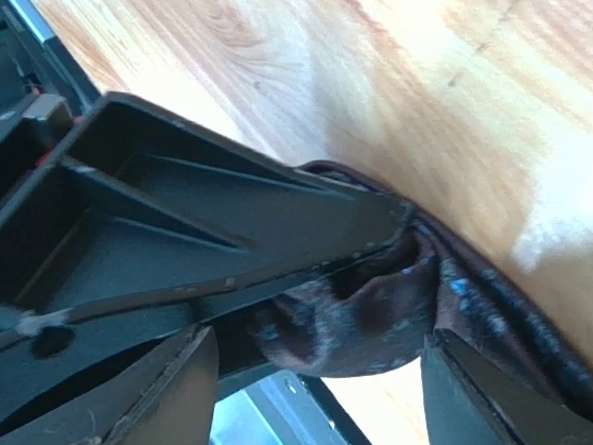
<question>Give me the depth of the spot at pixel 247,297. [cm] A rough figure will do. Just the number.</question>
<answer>15</answer>
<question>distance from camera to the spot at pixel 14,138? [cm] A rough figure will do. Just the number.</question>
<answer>17</answer>
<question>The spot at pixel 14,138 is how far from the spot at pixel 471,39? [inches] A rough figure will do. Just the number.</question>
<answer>4</answer>
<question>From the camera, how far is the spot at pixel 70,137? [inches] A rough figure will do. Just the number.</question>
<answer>6</answer>
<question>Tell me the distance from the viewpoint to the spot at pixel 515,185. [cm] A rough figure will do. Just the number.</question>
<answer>13</answer>
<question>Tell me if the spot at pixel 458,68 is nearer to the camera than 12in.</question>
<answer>Yes</answer>
